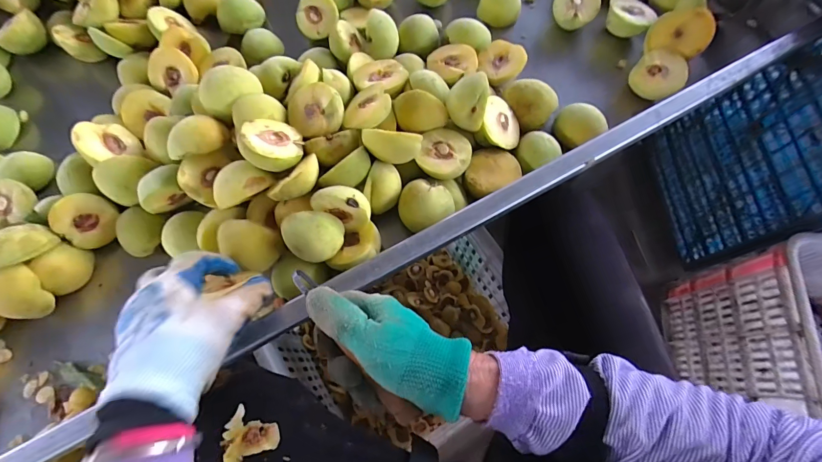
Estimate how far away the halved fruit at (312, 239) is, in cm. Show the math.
Endpoints: (281, 233), (345, 233)
Actual size ≈ 5.9 cm
Size in pixels = 345 − 281 = 64 px
Focal length ≈ 370 px
Distance = focal length × actual size ÷ size in pixels = 370 × 5.9 ÷ 64 = 34.1 cm
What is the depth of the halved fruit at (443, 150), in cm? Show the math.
Endpoints: (416, 155), (472, 155)
Actual size ≈ 5.9 cm
Size in pixels = 472 − 416 = 56 px
Distance = focal length × actual size ÷ size in pixels = 370 × 5.9 ÷ 56 = 39.0 cm
